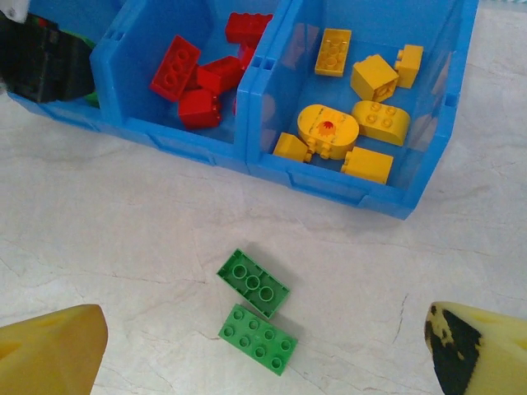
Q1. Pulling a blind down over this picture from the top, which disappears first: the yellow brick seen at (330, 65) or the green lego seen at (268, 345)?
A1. the yellow brick

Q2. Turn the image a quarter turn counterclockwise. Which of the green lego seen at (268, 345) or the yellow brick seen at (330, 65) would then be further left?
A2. the yellow brick

